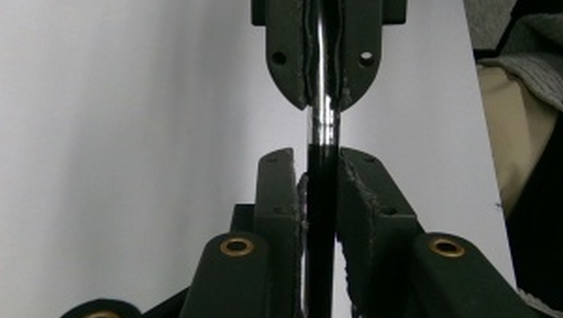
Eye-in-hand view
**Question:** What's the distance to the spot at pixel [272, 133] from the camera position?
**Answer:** 8.1 in

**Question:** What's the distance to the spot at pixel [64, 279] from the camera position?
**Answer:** 7.1 in

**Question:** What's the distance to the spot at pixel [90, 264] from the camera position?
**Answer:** 7.2 in

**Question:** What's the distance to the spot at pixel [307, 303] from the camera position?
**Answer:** 3.7 in

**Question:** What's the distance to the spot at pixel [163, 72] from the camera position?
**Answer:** 8.6 in

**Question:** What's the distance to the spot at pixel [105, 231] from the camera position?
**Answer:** 7.4 in

